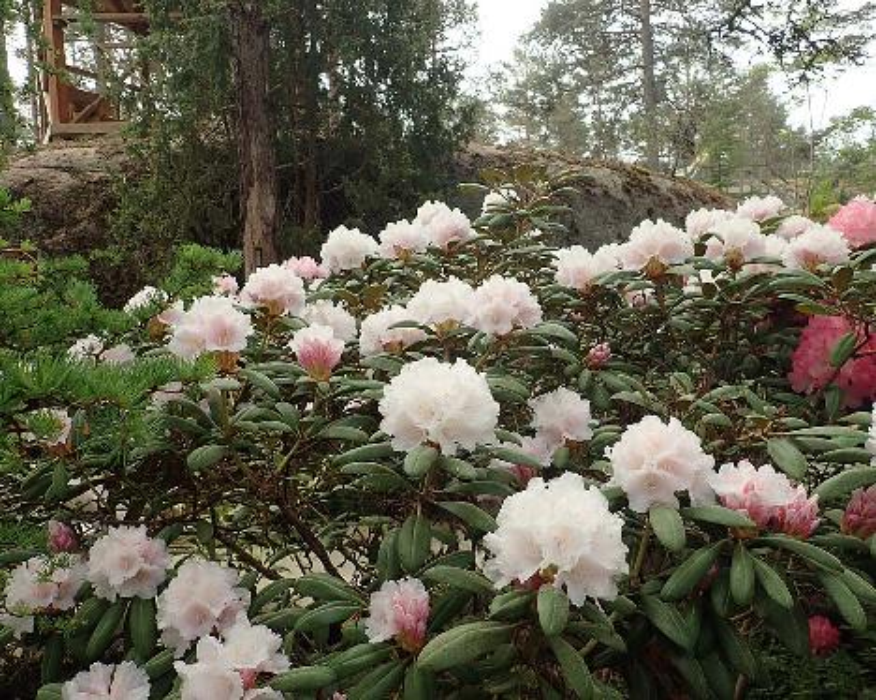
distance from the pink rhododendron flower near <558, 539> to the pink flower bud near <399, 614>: 0.20 m
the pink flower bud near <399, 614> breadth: 0.07 m
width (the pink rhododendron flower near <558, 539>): 0.13 m
